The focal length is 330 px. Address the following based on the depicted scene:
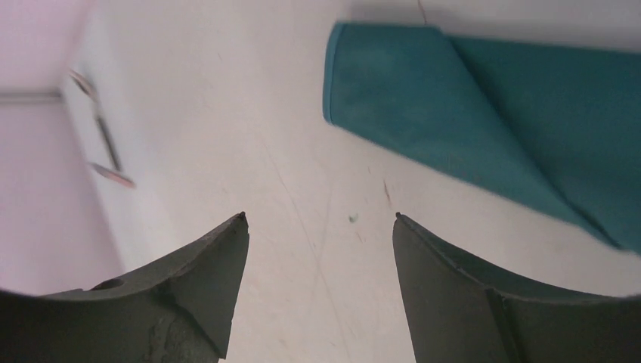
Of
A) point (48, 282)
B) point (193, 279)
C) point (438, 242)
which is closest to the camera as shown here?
point (193, 279)

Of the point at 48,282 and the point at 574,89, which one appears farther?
the point at 48,282

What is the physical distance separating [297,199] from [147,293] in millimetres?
282

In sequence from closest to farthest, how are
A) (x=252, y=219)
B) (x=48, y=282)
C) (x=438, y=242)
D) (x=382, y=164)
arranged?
(x=438, y=242) < (x=382, y=164) < (x=252, y=219) < (x=48, y=282)

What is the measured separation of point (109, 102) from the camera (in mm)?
610

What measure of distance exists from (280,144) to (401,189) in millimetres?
141

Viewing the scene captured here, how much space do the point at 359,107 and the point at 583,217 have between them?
0.15m

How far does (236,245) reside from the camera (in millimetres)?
127

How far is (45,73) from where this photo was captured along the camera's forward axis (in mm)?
720

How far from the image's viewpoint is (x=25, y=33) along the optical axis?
22.71 inches

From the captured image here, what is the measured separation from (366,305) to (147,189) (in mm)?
462

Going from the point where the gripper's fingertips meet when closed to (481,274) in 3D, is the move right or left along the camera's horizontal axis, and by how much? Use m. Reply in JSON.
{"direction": "right", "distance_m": 0.041}

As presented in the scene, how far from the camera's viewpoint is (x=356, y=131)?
0.834ft

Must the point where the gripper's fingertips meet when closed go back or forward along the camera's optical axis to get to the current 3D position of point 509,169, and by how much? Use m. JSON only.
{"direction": "forward", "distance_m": 0.039}

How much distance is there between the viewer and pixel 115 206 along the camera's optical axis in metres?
0.73

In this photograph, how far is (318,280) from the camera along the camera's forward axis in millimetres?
356

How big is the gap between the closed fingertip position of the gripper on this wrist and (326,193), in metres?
0.17

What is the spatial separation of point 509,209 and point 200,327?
0.674ft

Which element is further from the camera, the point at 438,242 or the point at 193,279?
the point at 438,242

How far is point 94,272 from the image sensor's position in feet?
2.66

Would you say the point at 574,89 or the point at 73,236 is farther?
the point at 73,236

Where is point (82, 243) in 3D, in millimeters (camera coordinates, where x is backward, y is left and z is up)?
(-805, 603, -155)

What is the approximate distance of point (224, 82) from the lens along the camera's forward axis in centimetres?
37.9

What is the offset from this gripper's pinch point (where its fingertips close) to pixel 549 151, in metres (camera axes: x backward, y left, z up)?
(-0.026, -0.125, 0.033)

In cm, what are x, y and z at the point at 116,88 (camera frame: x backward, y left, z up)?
(-57.5, 36.8, 16.5)

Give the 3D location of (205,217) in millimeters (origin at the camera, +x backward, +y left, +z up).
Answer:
(-479, 174, -52)
